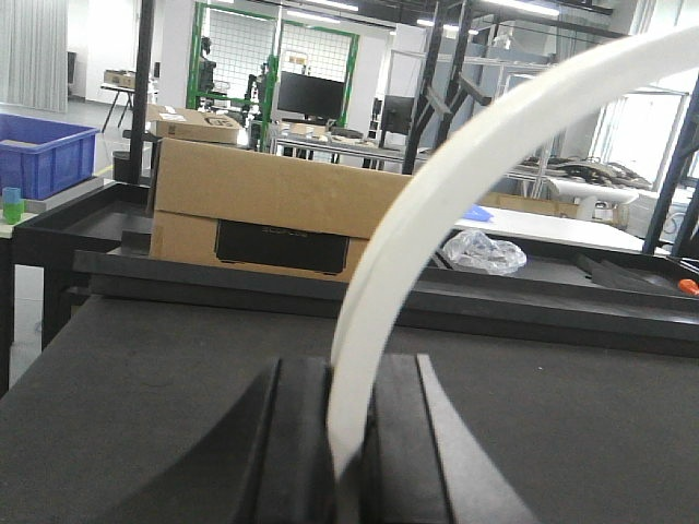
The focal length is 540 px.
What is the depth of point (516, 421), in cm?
78.5
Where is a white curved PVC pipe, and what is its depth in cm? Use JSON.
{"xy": [588, 81], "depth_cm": 8.4}
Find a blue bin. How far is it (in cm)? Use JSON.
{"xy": [57, 157], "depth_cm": 152.8}
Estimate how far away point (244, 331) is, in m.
0.912
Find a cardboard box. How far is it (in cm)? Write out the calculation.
Pixel: (234, 207)
Opposite edges: (270, 272), (286, 157)
Apparent size = sqrt((286 - 270)**2 + (272 - 157)**2) = 116 px
True size ~ 21.2 cm
Depth = focal length * true size / apparent size = 540 * 21.2 / 116 = 98.7 cm
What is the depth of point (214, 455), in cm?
7.7
